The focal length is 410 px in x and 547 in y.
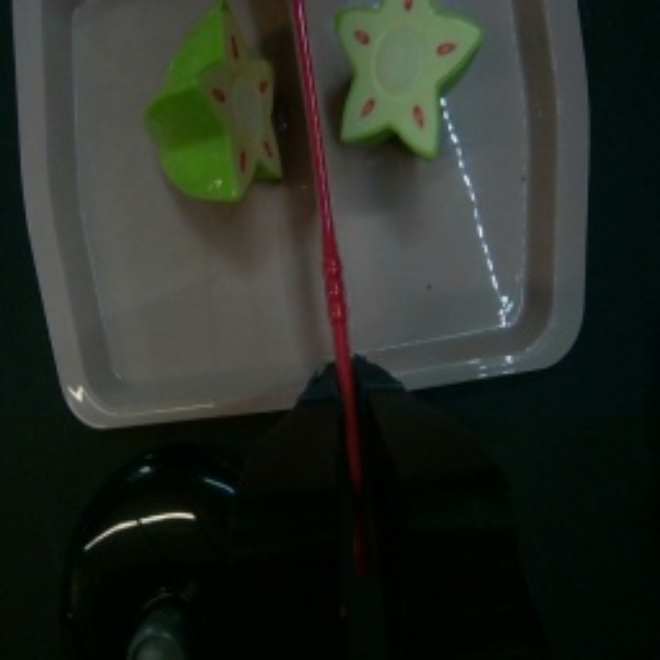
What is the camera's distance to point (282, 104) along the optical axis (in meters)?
0.168

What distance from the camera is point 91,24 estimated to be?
6.89 inches

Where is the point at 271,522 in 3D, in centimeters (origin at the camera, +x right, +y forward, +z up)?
(-1.0, 7.2, -2.5)

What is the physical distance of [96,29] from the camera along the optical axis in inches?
6.89

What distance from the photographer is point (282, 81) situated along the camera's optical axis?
0.549 feet

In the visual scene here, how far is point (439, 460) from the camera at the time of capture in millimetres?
81

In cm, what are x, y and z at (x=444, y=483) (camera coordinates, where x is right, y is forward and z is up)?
(2.1, 7.5, -2.1)

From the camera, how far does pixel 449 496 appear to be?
0.073m

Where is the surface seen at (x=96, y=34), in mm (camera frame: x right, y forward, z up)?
(-102, 175, 97)

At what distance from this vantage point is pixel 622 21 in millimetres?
162

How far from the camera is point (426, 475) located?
77 millimetres

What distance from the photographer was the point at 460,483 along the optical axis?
0.246ft
